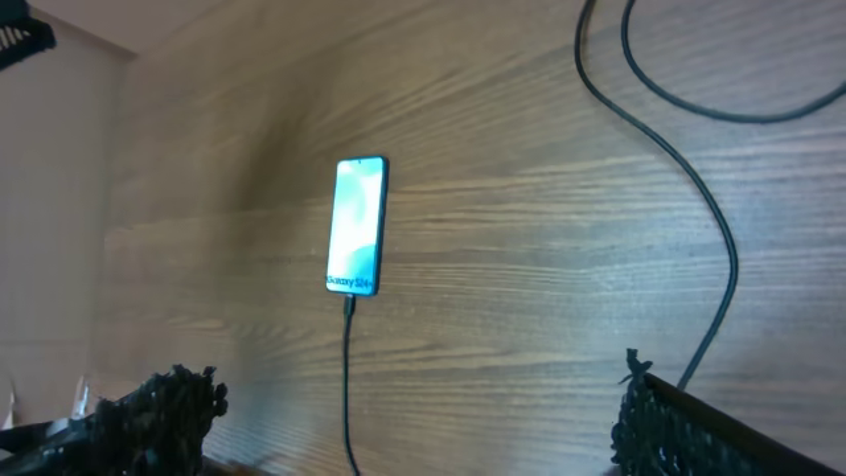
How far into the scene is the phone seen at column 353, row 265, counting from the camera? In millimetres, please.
About 490 millimetres
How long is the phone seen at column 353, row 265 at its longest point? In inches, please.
About 6.2 inches
